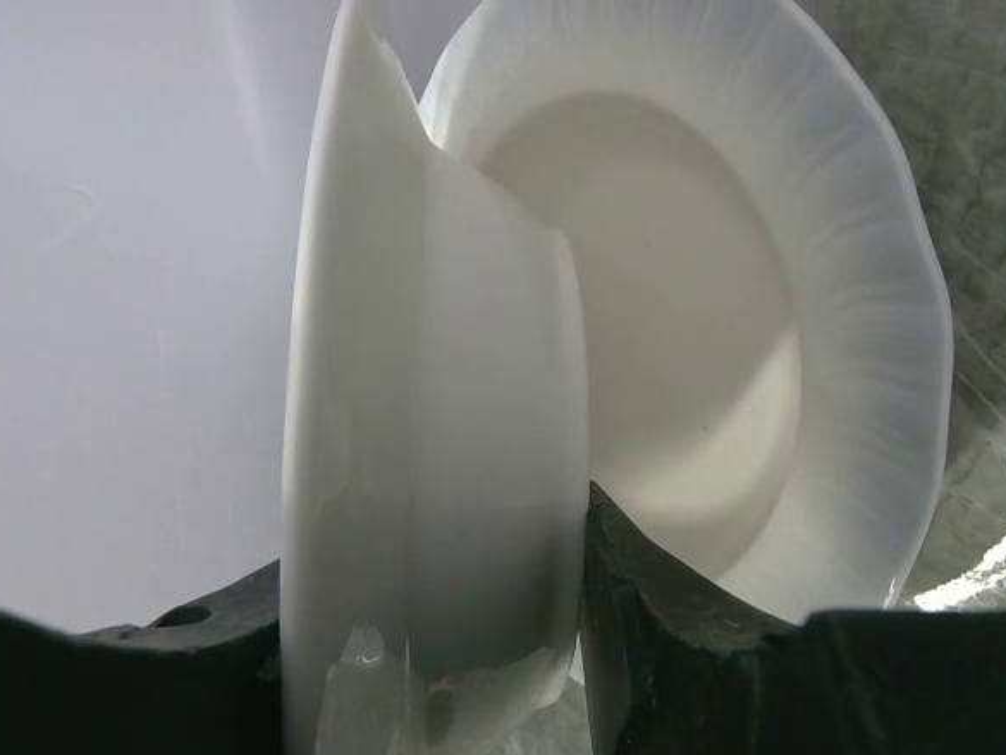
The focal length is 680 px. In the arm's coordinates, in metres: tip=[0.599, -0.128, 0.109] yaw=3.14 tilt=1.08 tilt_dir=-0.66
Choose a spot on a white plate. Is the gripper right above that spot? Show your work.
White plate: at (719, 399)
Spot straight below the gripper: (730, 429)
Error right in the image ≈ -0.005 m
Error up in the image ≈ 0.007 m
Image right, in the arm's axes = (cos(yaw), sin(yaw)) = (cos(3.14), sin(3.14)) = (-1.000, 0.002)
Image up, in the arm's axes = (-sin(yaw), cos(yaw)) = (-0.002, -1.000)
Move = error right × image right + error up × image up = -0.005 × (-1.000, 0.002) + 0.007 × (-0.002, -1.000) = (0.005, -0.007) m
New position = tip + move = (0.599, -0.128) + (0.005, -0.007) = (0.604, -0.135) m
Distance to move = √(0.005² + (-0.007)²) = 0.009 m
Lined up (within 0.02 m)? 0.009 < 0.02, so yes
